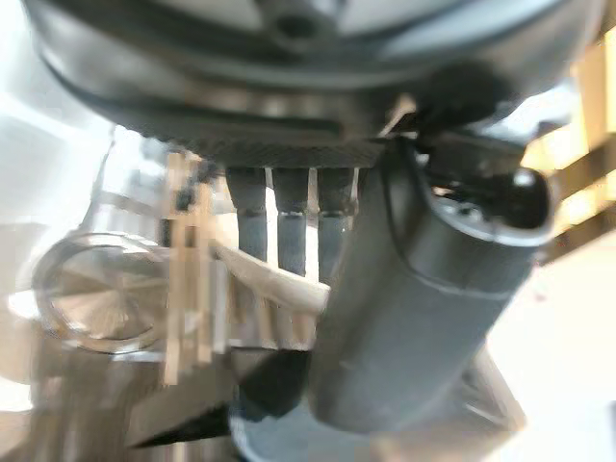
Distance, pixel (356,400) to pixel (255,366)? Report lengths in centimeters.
2.9 cm

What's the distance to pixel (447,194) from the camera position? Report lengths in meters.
0.052 m

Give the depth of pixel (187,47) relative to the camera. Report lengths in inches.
1.7 in

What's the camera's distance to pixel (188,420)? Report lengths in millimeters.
82 mm

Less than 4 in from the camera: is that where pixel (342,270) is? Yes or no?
yes

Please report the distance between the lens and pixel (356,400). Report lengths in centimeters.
6.7 cm

